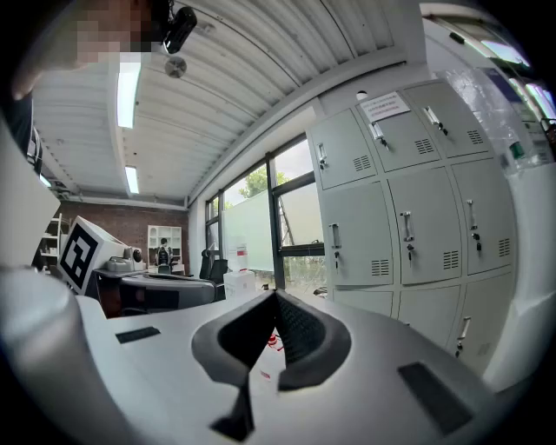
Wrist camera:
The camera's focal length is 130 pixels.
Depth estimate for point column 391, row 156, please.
Estimated at 1.3 feet.
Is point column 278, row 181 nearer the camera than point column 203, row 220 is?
Yes
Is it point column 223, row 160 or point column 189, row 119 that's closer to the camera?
It's point column 189, row 119.
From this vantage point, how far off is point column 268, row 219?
Approximately 6.2 feet.
